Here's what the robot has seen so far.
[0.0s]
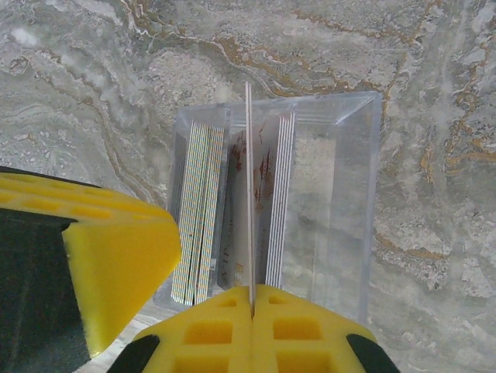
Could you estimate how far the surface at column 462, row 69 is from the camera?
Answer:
About 16.5 cm
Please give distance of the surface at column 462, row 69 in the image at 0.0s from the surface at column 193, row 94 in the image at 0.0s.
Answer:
About 16.3 cm
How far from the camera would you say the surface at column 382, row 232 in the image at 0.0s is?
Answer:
About 16.8 cm
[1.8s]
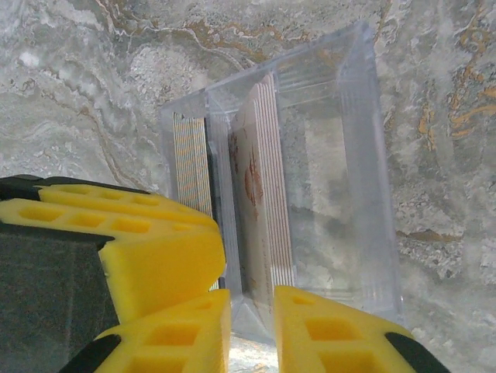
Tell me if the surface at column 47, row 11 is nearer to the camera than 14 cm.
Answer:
No
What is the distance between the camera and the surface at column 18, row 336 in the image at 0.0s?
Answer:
About 6.8 cm
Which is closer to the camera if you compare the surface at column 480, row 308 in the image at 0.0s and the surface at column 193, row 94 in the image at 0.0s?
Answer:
The surface at column 480, row 308 in the image at 0.0s
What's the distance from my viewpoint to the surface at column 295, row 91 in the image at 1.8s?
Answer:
About 16.3 cm
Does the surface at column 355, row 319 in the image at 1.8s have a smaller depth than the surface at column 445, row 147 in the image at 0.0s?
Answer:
Yes
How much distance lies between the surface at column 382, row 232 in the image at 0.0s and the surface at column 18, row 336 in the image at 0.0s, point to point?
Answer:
About 16.2 cm
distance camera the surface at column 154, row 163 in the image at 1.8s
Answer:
About 21.0 cm
